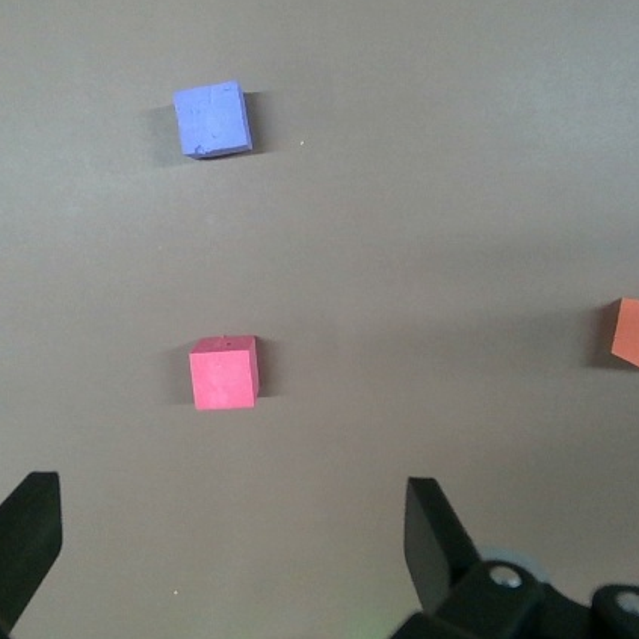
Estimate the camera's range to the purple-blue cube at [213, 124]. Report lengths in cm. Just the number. 53.7
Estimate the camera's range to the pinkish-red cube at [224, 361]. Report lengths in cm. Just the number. 56.9
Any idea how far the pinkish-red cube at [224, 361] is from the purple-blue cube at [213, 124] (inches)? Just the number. 8.8
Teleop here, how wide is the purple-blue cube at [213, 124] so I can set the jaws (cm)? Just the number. 6.1
